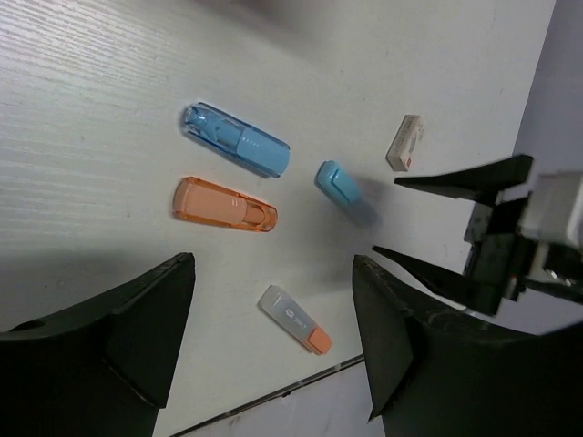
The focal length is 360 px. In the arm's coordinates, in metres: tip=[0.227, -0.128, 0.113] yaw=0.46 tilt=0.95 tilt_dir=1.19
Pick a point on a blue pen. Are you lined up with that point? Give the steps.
Blue pen: at (246, 143)
Where the gripper would land, going straight down: (156, 213)
Offset right in the image ≈ 0.059 m
Offset up in the image ≈ 0.039 m
Image right, in the arm's axes = (cos(yaw), sin(yaw)) = (cos(0.46), sin(0.46)) = (0.896, 0.444)
Image up, in the arm's axes = (-sin(yaw), cos(yaw)) = (-0.444, 0.896)
Move = offset right * image right + offset up * image up = 0.059 * (0.896, 0.444) + 0.039 * (-0.444, 0.896) = (0.036, 0.061) m
Goal = tip + move = (0.227, -0.128) + (0.036, 0.061) = (0.263, -0.067) m
Length of the move = sqrt(0.036^2 + 0.061^2) = 0.071 m
Lined up (within 0.02 m)? 0.071 >= 0.02, so no
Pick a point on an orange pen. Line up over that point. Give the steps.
Orange pen: at (205, 202)
Where the gripper would land, going straight down: (156, 213)
Offset right in the image ≈ 0.027 m
Offset up in the image ≈ 0.005 m
Image right, in the arm's axes = (cos(yaw), sin(yaw)) = (cos(0.46), sin(0.46)) = (0.896, 0.444)
Image up, in the arm's axes = (-sin(yaw), cos(yaw)) = (-0.444, 0.896)
Move = offset right * image right + offset up * image up = 0.027 * (0.896, 0.444) + 0.005 * (-0.444, 0.896) = (0.022, 0.016) m
Goal = tip + move = (0.227, -0.128) + (0.022, 0.016) = (0.249, -0.112) m
Length of the move = sqrt(0.022^2 + 0.016^2) = 0.027 m
Lined up before the move (within 0.02 m)? 0.027 >= 0.02, so no
